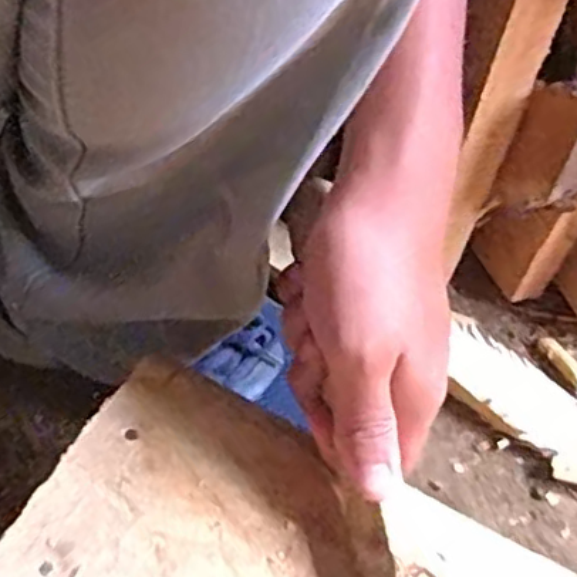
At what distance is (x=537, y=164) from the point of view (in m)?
0.429

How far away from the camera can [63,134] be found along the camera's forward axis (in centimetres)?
28.3

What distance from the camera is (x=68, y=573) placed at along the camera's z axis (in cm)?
31.6

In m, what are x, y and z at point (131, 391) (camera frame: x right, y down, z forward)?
(-0.068, 0.044, 0.356)

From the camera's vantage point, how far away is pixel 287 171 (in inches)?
11.59

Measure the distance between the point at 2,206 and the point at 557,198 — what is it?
29.0cm

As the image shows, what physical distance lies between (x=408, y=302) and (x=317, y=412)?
6.9cm

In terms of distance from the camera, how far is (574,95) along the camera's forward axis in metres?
0.402

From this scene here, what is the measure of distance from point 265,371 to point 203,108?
0.775 feet

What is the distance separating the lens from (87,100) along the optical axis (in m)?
0.250

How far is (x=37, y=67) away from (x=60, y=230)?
13.5 centimetres

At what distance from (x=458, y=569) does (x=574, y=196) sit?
21.9cm

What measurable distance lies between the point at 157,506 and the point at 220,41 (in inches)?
7.79

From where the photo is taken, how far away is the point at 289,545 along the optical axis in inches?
12.80

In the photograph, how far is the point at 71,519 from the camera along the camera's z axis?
1.074ft

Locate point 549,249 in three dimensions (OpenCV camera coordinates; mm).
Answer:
(162, -25, 503)

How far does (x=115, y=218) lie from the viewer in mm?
353

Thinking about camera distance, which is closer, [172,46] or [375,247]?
[172,46]

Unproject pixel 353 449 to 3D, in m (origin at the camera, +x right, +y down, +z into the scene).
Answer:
(0.024, 0.059, 0.305)
